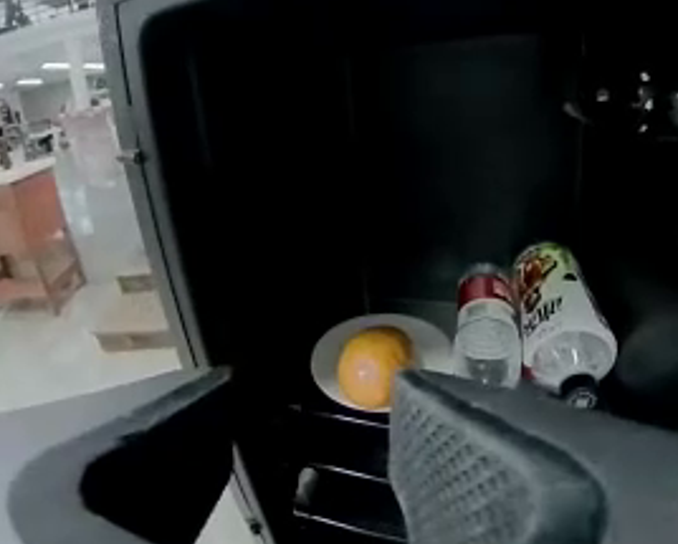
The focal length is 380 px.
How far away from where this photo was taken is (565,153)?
16.24 inches

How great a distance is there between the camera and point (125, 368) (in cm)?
152.0

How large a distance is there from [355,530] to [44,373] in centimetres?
170.7

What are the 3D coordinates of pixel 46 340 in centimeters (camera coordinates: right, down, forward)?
(-143.9, 41.3, 165.2)

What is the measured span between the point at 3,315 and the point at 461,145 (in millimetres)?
2541

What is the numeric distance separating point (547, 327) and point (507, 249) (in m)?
0.176

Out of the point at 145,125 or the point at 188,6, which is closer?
the point at 188,6

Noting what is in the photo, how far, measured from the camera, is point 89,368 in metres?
1.519

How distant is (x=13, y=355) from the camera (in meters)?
1.561

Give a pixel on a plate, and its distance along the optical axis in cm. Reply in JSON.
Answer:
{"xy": [325, 355], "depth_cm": 43.4}

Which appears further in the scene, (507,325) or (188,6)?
(507,325)

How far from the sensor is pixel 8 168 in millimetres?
1670

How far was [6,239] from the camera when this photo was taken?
5.114 feet

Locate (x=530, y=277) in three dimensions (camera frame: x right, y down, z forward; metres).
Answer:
(0.223, 0.012, 0.435)

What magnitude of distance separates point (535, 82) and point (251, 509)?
1.873 feet

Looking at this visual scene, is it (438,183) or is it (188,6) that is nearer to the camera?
(188,6)

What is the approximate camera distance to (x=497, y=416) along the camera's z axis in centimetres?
8.2

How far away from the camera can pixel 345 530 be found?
0.425 meters
